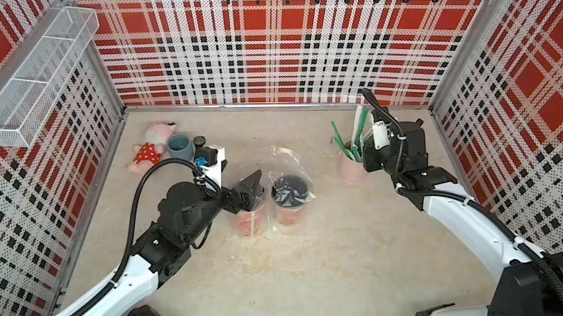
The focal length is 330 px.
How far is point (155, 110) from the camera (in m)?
1.28
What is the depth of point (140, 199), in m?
0.64
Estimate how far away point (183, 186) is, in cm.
58.2
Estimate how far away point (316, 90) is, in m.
1.26
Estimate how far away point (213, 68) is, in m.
1.16
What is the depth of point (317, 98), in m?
1.28
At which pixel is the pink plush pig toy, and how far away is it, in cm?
(147, 155), 102.0 cm
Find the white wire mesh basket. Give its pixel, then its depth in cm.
(36, 77), 77.5 cm
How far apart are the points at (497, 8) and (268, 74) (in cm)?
70.1
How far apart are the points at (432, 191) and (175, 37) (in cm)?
85.2
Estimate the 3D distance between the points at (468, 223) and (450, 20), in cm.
73.1
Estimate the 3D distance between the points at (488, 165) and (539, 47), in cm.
35.4
